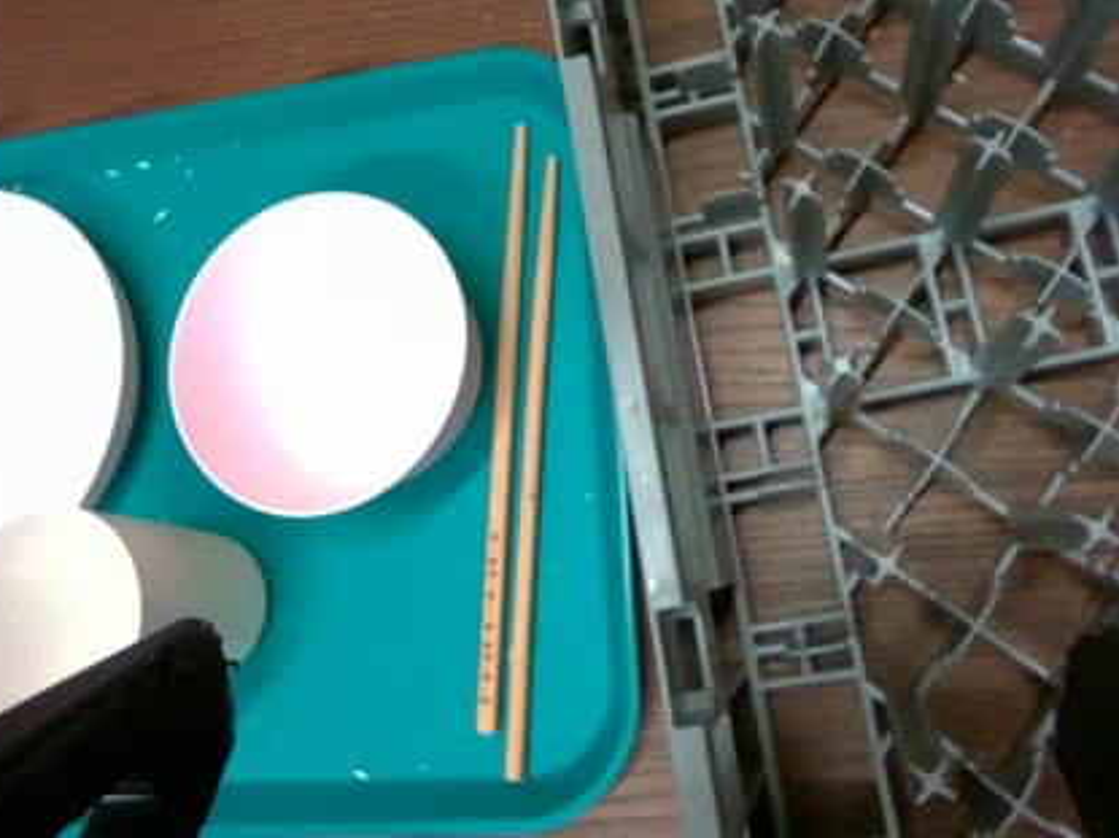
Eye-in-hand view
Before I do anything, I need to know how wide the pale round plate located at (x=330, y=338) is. 11.7 centimeters
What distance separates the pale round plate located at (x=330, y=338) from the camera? 35.9 centimeters
